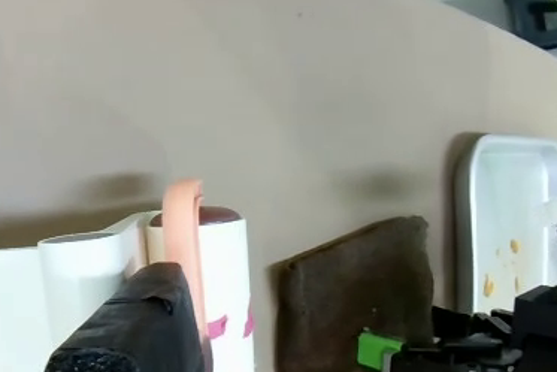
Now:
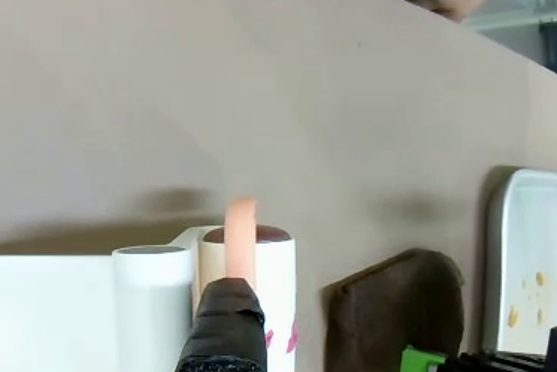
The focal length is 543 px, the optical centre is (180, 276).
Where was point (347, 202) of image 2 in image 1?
[303, 178]
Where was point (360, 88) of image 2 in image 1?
[311, 60]
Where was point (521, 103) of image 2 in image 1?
[484, 69]
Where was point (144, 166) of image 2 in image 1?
[83, 153]
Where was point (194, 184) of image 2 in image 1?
[141, 170]
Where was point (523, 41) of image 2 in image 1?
[487, 9]
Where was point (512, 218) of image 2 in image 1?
[481, 186]
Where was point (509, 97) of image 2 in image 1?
[471, 63]
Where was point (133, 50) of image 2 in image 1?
[65, 34]
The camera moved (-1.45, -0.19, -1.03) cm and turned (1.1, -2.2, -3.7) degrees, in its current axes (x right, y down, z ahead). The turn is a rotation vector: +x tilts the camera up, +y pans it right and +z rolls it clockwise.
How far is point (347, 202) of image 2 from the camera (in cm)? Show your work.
Same point in image 1: (303, 178)
Lens distortion: too large to triangulate
Depth by eye ~ 33.1 cm
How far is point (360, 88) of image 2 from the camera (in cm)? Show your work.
Same point in image 1: (311, 60)
Lens distortion: too large to triangulate
Depth by eye ~ 32.8 cm
